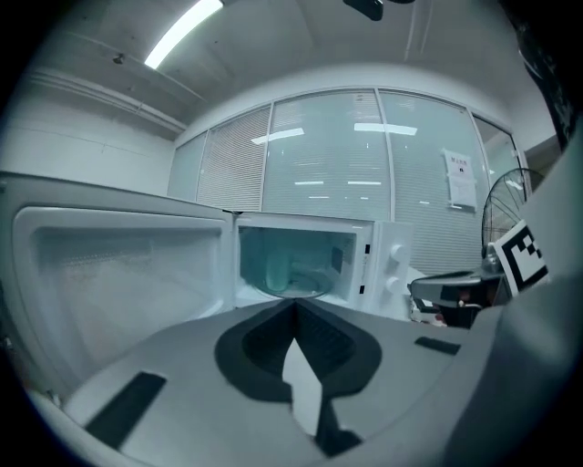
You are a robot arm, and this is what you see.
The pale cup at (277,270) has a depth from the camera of 34 cm.
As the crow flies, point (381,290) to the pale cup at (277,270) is 26 cm.
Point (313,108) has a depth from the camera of 105 cm.
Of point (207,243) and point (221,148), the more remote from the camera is point (221,148).
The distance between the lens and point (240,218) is 30 cm.
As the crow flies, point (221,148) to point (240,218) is 173 cm.
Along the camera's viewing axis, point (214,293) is 24 cm out.
